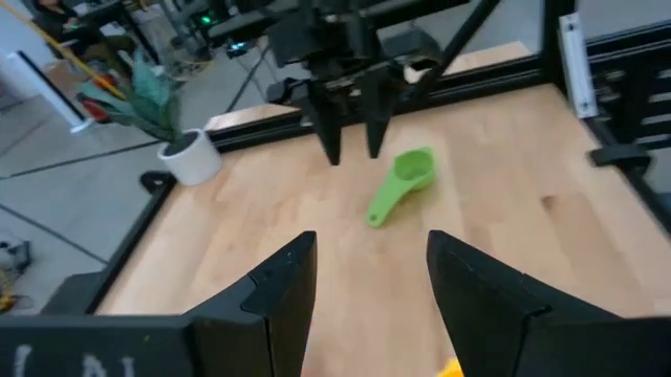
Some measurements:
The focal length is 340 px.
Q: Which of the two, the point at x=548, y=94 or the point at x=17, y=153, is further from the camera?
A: the point at x=17, y=153
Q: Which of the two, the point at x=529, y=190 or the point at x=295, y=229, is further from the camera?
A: the point at x=295, y=229
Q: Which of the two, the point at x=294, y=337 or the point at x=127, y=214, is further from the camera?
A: the point at x=127, y=214
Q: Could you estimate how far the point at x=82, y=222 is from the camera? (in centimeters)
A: roughly 245.5 centimetres
